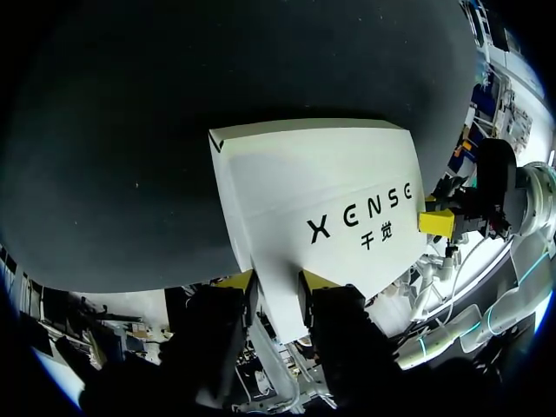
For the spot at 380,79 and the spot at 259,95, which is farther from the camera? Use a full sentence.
Depth comparison of the spot at 380,79 and the spot at 259,95: the farther is the spot at 380,79.
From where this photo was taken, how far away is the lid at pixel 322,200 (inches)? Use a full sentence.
The lid at pixel 322,200 appears at a camera distance of 4.5 inches.
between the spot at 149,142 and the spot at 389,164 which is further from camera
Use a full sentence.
Seen from the camera, of the spot at 149,142 and the spot at 389,164 the further one is the spot at 389,164.
